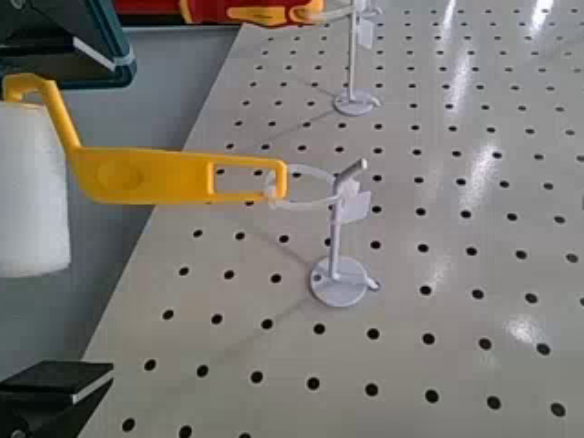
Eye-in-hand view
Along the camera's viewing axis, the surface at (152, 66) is 47.2cm out.
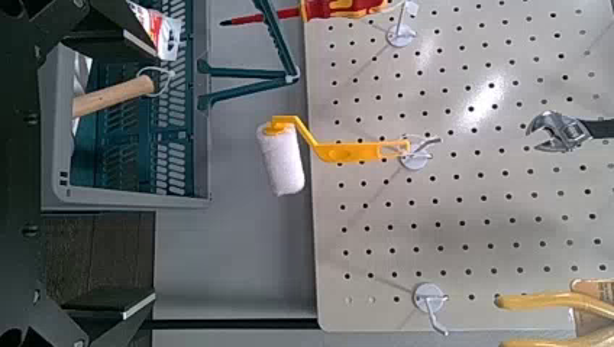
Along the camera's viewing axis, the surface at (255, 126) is 48.3cm out.
